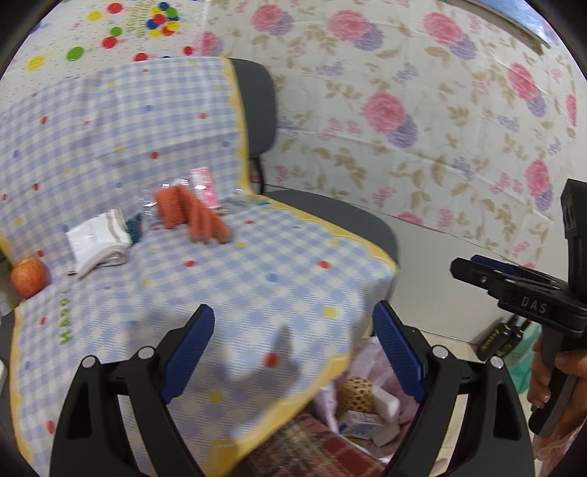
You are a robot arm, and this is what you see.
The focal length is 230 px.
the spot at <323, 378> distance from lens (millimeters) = 217
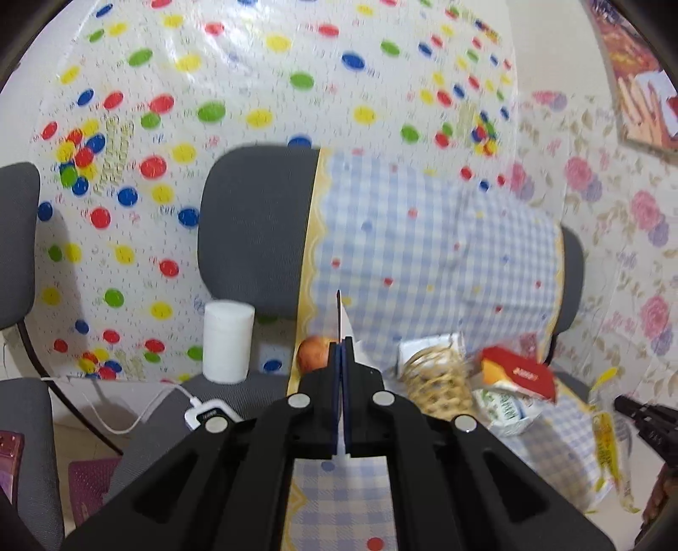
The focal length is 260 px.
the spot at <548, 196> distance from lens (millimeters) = 591
